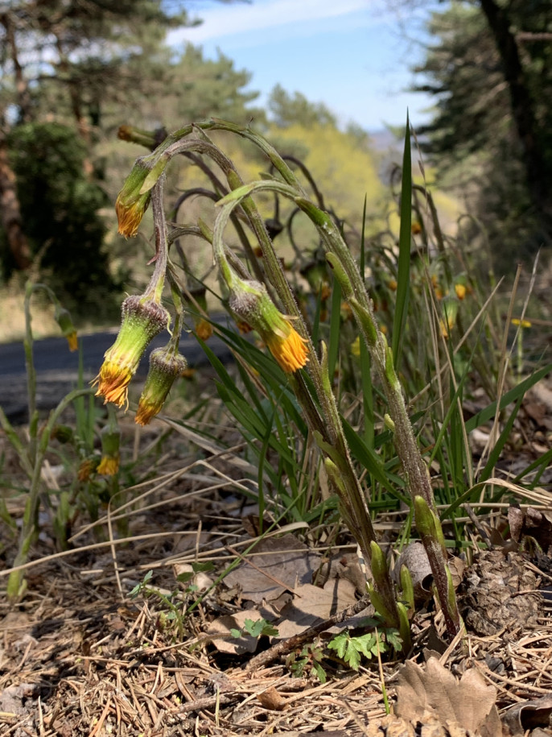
distance camera the narrow green leaf at (404, 251)
[millimeters] -> 263 mm
What is the true 3D distance from the wilted flower head at (129, 347) to the narrow green leaf at (404, 251) (millimeters)? -> 81 mm
Guess how far the spot at (189, 604) is from the lens. [millimeters] -> 285 mm
